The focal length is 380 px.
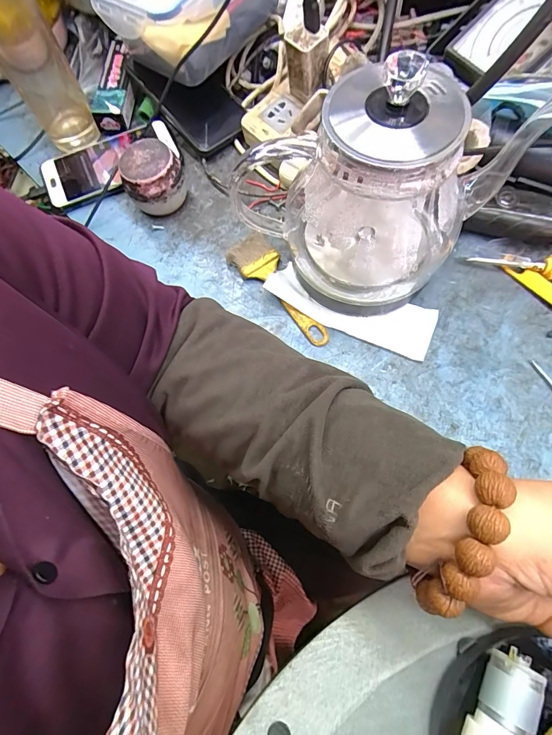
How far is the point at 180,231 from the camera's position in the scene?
16.44 inches

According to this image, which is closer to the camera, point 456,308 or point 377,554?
point 377,554

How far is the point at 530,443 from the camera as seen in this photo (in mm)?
320

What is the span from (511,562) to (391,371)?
0.183 metres

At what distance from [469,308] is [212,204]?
0.296m

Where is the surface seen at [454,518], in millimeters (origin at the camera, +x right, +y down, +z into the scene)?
(96, 81, 202)

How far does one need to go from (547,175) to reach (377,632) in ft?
1.423

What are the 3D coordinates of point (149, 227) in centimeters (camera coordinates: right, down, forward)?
(-14.1, -15.6, 42.0)

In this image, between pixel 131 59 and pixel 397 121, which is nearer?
pixel 397 121

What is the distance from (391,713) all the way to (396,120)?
0.383 m

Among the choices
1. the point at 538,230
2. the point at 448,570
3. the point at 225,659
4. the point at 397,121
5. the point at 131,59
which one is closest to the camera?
the point at 448,570

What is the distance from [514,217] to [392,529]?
33.3 centimetres

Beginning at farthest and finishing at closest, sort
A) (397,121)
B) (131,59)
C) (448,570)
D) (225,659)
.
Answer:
(131,59) > (225,659) > (397,121) > (448,570)

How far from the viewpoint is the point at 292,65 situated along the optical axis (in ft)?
1.267

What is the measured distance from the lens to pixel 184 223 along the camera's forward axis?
42.1 centimetres

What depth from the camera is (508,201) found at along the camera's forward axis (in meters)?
0.373

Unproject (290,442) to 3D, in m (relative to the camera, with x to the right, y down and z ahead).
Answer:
(0.009, 0.047, 0.235)

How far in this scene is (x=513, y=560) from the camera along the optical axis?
7.58 inches

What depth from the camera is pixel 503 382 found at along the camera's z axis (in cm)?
33.9

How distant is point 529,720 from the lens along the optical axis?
20.4 cm

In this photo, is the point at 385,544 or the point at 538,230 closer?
the point at 385,544

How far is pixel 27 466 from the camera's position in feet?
0.581

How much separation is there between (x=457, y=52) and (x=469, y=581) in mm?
532
